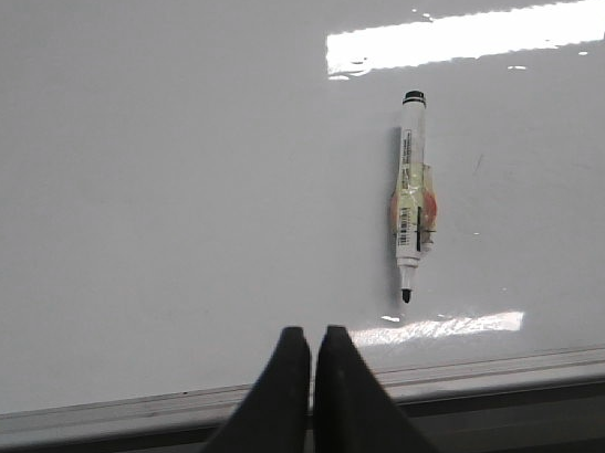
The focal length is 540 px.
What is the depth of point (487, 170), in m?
0.370
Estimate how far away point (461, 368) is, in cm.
33.5
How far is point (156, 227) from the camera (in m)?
0.369
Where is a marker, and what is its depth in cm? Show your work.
Pixel: (413, 200)
Endpoints: (393, 196), (434, 196)
Span in the image = 434 − 393 = 41 px
Physical span ≈ 2.5 cm
Depth = focal length × physical span ÷ span in the image = 540 × 2.5 ÷ 41 = 32.9 cm
